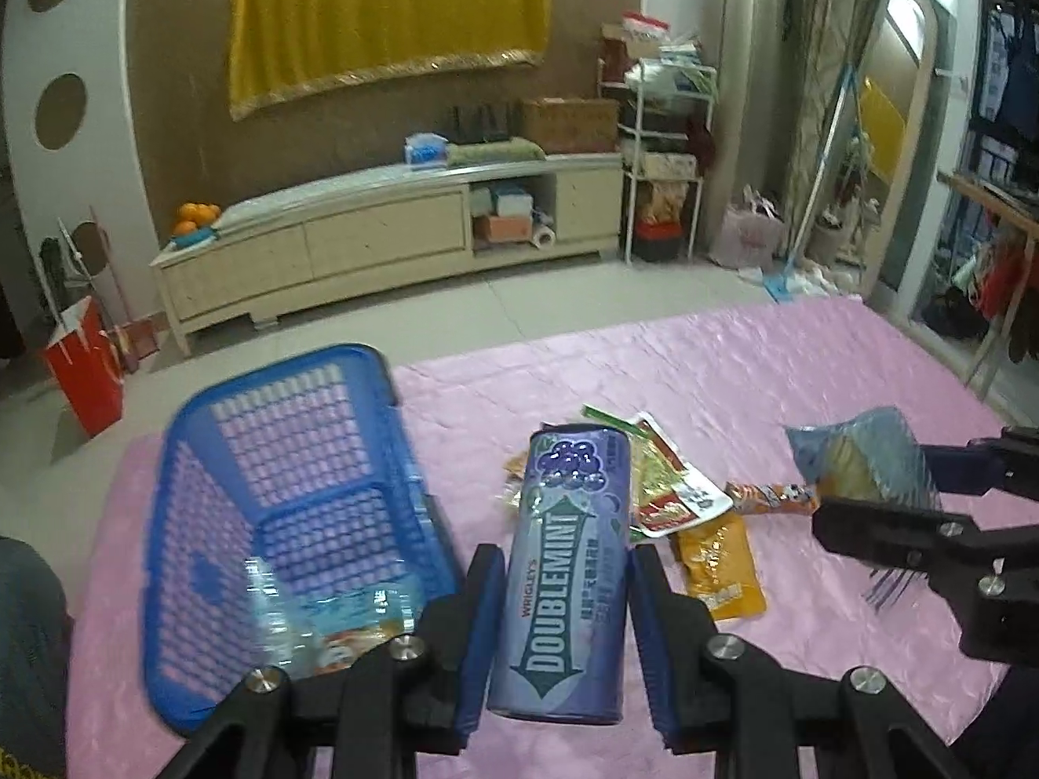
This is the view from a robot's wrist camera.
If something struck the basket at (281,500) on its right as seen in the photo, would the basket at (281,500) move toward the middle or the edge of the frame?
the edge
Would cropping away the left half of this picture keep the part of the basket at (281,500) in view?
no
